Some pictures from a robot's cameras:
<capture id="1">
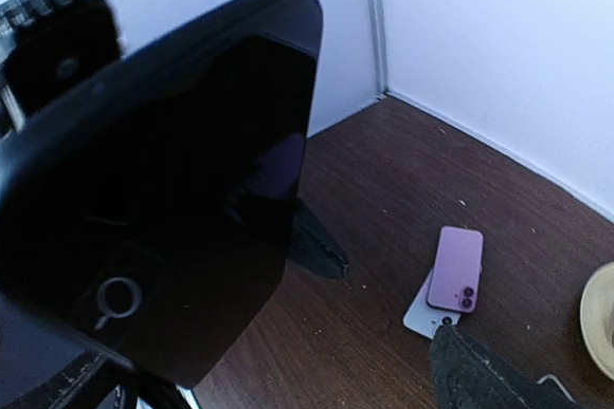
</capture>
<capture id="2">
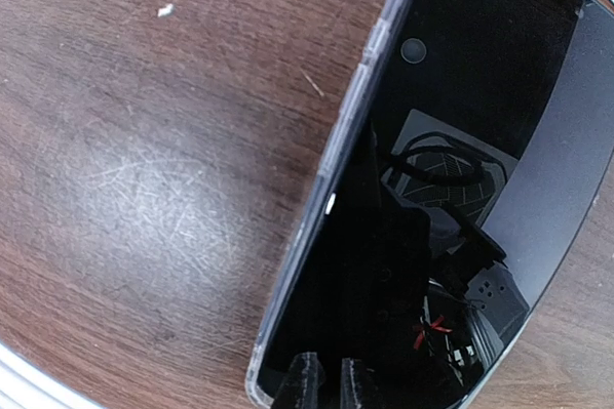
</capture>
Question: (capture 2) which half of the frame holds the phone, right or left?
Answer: Right

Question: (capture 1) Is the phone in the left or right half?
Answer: Right

